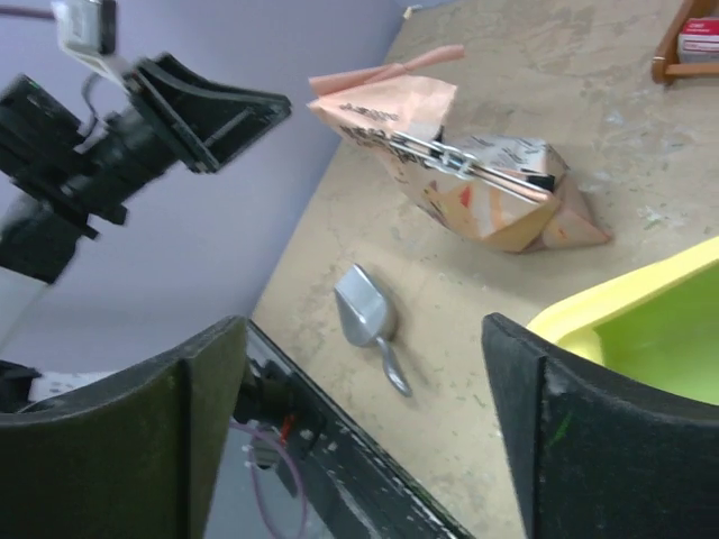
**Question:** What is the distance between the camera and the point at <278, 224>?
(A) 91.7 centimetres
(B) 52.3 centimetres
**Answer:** (A)

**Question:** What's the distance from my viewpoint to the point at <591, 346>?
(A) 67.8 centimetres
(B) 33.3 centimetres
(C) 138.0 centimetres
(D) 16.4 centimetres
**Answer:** (B)

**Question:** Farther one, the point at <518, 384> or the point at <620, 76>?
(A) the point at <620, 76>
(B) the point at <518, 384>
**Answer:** (A)

